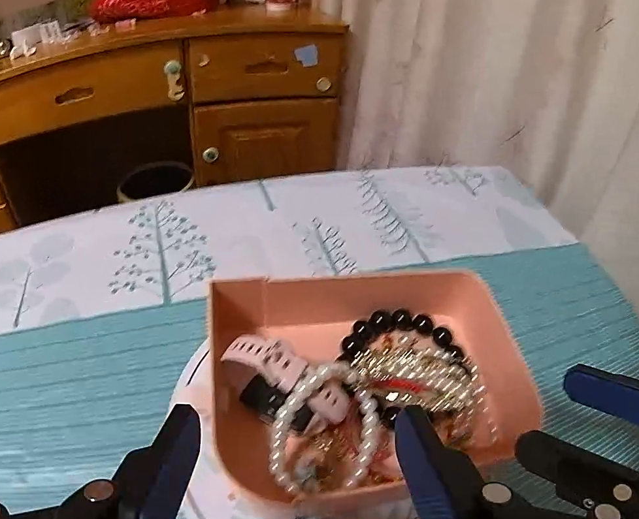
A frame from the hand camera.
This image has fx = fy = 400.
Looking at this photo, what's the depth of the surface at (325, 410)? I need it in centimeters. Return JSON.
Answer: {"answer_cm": 18.1}
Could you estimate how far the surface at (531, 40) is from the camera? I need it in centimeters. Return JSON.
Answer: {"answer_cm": 41.6}
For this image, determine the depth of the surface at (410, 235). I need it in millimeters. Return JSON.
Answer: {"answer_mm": 354}
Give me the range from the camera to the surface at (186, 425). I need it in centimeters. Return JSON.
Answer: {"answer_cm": 9.6}
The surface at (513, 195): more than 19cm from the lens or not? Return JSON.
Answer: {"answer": true}
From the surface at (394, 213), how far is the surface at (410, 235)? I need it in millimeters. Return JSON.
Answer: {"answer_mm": 32}
